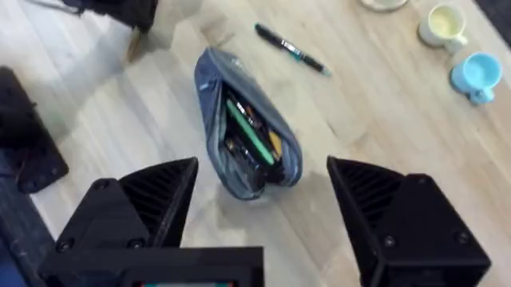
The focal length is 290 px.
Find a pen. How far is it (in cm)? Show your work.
Location: (274, 39)
Opposite edges: (254, 26), (329, 74)
Size in pixels = √((329 - 254)² + (74 - 26)²) = 89 px
True size ≈ 14.1 cm
Depth = focal length × true size / size in pixels = 290 × 14.1 / 89 = 45.9 cm
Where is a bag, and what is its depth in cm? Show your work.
Location: (251, 166)
Opposite edges: (204, 52), (270, 184)
Size in pixels = √((270 - 204)² + (184 - 52)²) = 148 px
True size ≈ 20.6 cm
Depth = focal length × true size / size in pixels = 290 × 20.6 / 148 = 40.4 cm
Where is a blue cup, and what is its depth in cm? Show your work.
Location: (476, 75)
Opposite edges: (461, 63), (493, 87)
Size in pixels = √((493 - 461)² + (87 - 63)²) = 40 px
True size ≈ 5.6 cm
Depth = focal length × true size / size in pixels = 290 × 5.6 / 40 = 40.6 cm
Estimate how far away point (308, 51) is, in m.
0.47
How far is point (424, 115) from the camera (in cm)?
45.8
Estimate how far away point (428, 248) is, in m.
0.11
